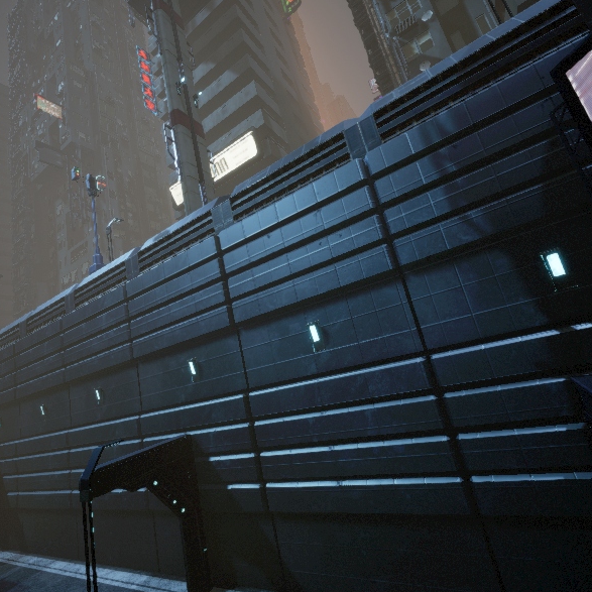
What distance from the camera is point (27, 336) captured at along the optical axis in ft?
64.8

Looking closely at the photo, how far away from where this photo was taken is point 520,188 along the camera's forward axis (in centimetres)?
748

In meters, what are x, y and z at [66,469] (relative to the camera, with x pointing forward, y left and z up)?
(16.80, 11.82, -8.88)

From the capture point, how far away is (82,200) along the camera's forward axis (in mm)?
41620

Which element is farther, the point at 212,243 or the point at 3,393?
the point at 3,393

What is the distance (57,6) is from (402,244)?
81.1m

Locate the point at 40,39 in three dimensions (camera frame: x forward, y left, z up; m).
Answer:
(56.12, 45.89, 46.11)

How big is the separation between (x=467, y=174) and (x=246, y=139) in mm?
22396

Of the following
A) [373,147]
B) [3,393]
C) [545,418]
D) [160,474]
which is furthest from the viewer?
[3,393]

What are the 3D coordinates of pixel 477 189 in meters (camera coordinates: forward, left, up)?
(7.85, -4.44, 2.63)

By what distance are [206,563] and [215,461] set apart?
128 inches

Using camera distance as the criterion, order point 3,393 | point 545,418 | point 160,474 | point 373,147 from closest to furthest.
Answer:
1. point 545,418
2. point 373,147
3. point 160,474
4. point 3,393

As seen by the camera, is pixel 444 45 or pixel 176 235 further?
pixel 444 45

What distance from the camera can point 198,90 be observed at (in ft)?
105

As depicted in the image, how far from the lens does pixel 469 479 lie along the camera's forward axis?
7.70m

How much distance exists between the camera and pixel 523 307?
7.43 m

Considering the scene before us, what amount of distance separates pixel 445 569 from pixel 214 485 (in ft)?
24.2

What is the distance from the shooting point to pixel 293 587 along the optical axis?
32.5ft

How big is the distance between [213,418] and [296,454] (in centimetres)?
347

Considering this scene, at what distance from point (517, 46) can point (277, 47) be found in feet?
121

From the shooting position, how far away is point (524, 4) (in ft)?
52.4

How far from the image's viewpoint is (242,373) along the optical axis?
11.4 metres

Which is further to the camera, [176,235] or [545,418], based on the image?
[176,235]
